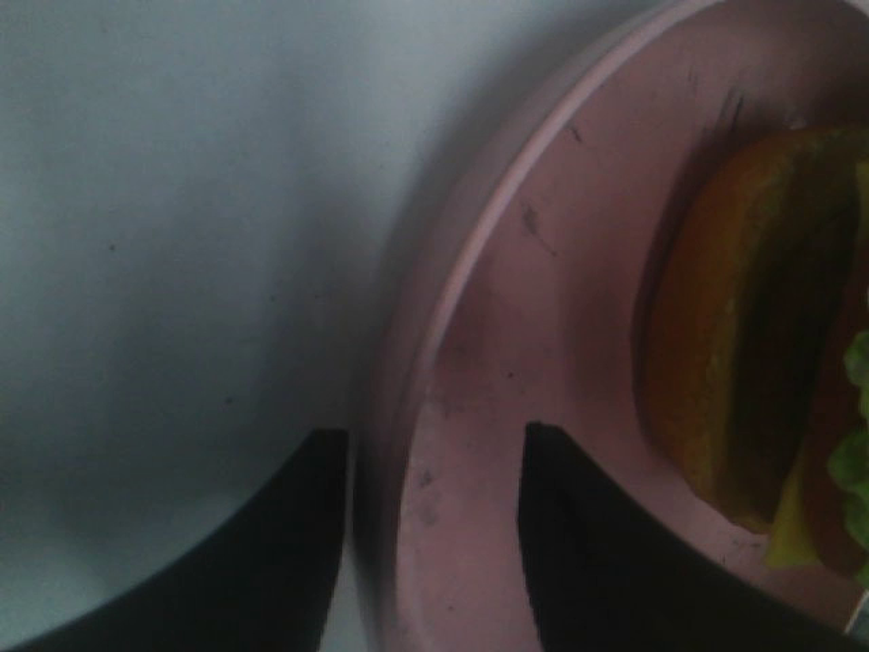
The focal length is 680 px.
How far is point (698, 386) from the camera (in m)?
0.15
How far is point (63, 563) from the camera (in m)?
0.11
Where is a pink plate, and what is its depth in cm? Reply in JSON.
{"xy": [511, 333], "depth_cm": 14.5}
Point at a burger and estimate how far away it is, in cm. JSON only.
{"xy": [752, 387], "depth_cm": 15.0}
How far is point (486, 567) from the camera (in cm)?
15.5
